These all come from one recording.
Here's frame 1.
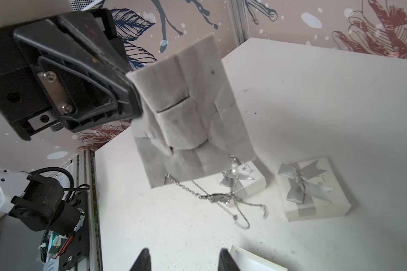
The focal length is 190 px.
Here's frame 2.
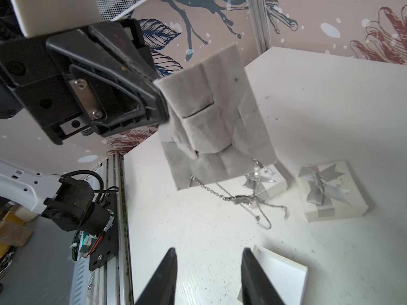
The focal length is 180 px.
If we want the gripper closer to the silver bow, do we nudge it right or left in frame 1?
right
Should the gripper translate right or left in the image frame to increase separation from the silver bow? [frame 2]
left
